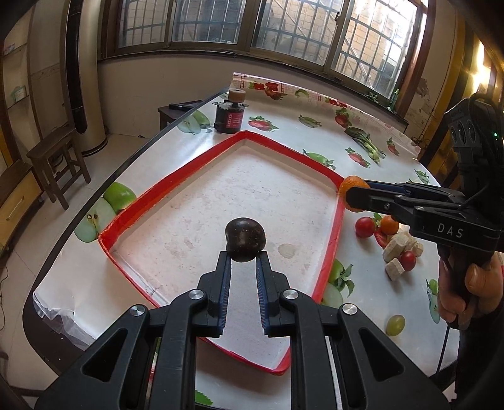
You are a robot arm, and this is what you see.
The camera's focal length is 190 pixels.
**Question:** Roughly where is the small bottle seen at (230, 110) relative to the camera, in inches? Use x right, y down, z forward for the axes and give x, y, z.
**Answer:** (-0.9, -7.5, 13.7)

